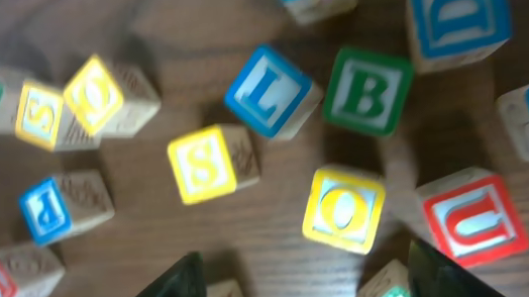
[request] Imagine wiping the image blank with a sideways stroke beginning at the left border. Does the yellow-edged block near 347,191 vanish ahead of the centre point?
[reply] no
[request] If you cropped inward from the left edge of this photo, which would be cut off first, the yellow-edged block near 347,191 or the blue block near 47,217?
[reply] the blue block
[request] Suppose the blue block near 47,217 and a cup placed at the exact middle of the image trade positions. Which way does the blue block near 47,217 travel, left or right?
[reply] right
